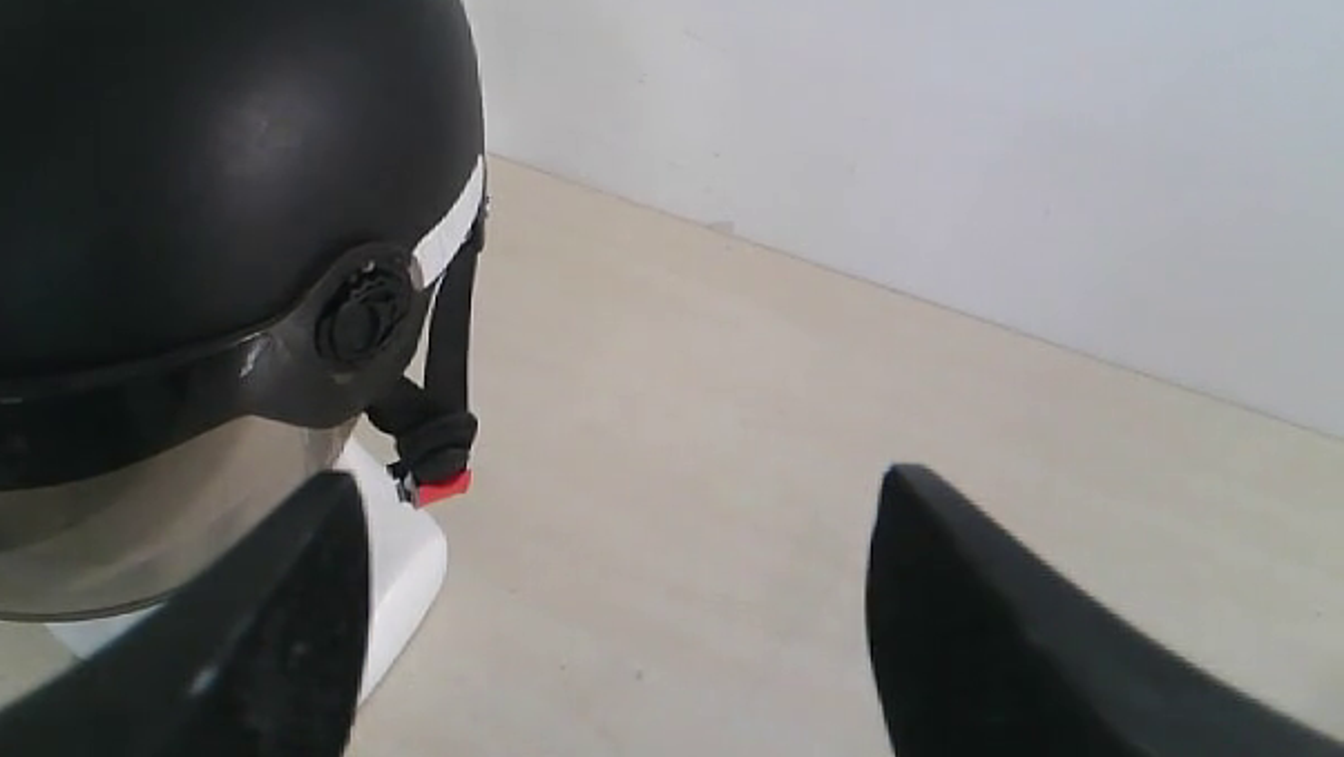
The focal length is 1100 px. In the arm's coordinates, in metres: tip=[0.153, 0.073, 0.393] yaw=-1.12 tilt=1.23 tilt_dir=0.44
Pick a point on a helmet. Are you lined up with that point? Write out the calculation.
Helmet: at (164, 97)
Where the gripper would land if it went straight down: below the picture
Offset right in the picture: about -0.115 m
Offset up in the picture: about 0.172 m
Picture right, in the arm's axes = (cos(yaw), sin(yaw)) = (cos(-1.12), sin(-1.12)) = (0.436, -0.900)
Picture up, in the arm's axes = (-sin(yaw), cos(yaw)) = (0.900, 0.436)
Move = offset right * picture right + offset up * picture up = -0.115 * (0.436, -0.900) + 0.172 * (0.900, 0.436) = (0.105, 0.178) m
Goal = tip + move = (0.153, 0.073) + (0.105, 0.178) = (0.258, 0.251) m
Length of the move = sqrt(0.105^2 + 0.178^2) = 0.207 m
Lined up (within 0.02 m)? 0.207 >= 0.02, so no
